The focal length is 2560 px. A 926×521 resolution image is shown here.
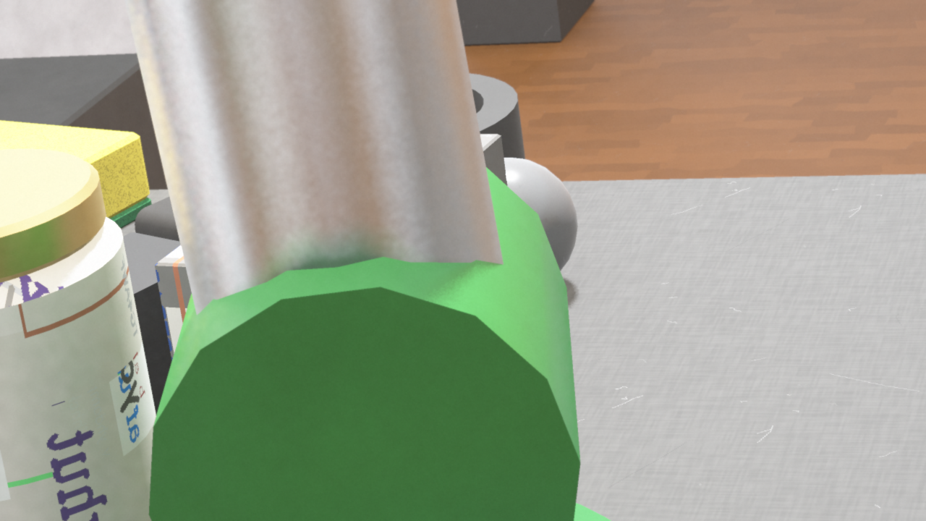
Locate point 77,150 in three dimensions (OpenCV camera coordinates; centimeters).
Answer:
(-15.8, -4.5, 104.4)

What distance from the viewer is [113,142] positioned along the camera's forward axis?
3.441ft

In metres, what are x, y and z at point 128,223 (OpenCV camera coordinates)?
(-0.138, -0.015, 1.057)

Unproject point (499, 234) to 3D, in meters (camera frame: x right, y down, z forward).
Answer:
(0.009, -0.007, 0.634)

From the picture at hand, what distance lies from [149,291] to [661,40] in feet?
9.74

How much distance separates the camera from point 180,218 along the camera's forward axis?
0.60 meters

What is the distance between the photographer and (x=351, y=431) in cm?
58.0

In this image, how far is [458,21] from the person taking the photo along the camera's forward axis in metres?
0.59

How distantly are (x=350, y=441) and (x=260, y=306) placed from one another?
0.04 m

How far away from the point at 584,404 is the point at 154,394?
0.485 ft

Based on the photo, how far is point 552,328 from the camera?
0.62m

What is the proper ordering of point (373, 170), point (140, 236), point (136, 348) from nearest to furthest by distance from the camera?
point (373, 170), point (136, 348), point (140, 236)

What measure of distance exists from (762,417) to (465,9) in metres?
3.08

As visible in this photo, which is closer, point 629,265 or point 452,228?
point 452,228

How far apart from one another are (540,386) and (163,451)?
87mm

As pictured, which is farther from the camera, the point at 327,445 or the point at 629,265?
the point at 629,265

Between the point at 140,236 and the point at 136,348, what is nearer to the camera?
the point at 136,348

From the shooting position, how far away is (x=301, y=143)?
57.2 cm

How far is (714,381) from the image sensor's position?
2.751 ft

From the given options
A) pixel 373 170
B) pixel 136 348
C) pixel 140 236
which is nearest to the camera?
pixel 373 170

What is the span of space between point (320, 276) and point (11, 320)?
12.8 centimetres

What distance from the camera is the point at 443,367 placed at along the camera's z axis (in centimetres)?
57.5

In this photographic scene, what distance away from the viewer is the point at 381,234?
583 millimetres
